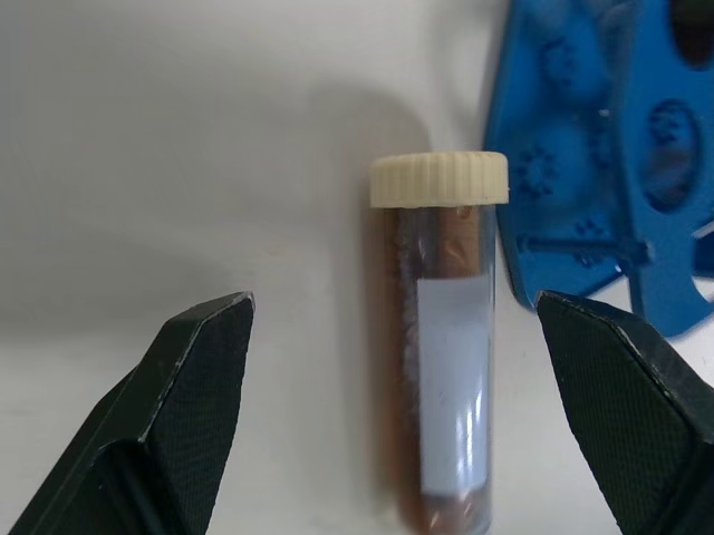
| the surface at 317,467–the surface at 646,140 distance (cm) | 12.5 |
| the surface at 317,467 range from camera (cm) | 12.9 |
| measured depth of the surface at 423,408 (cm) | 11.8 |
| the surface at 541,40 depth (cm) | 13.3 |
